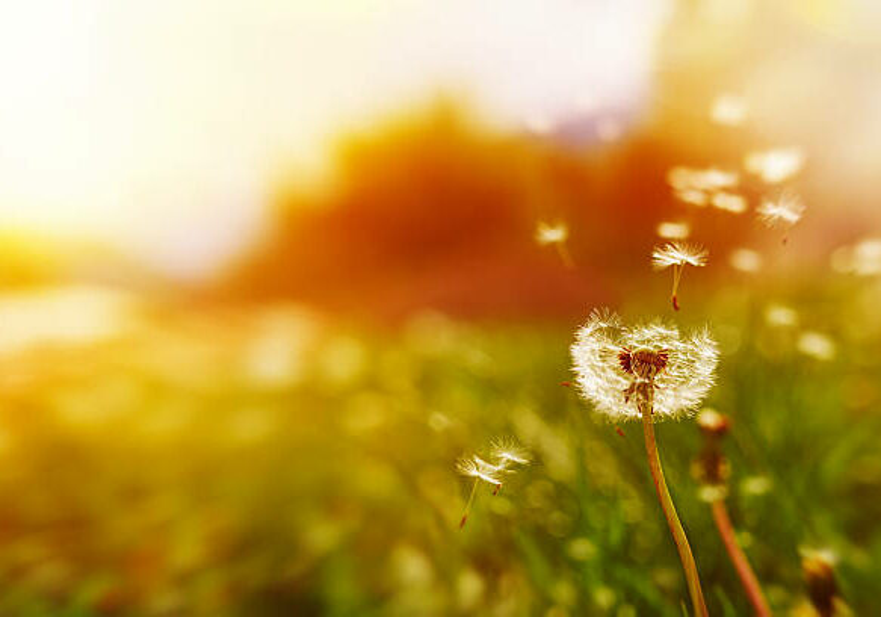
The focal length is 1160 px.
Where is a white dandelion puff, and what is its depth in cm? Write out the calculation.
Position in the image: (641, 365)
Edges: (573, 359), (714, 377)
Apparent span = √((714 - 573)² + (377 - 359)²) = 142 px
Physical span ≈ 4.3 cm
Depth = focal length · physical span / apparent span = 1160 · 4.3 / 142 = 35.1 cm
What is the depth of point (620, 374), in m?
0.351
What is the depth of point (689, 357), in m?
0.360
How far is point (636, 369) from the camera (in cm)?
34.5
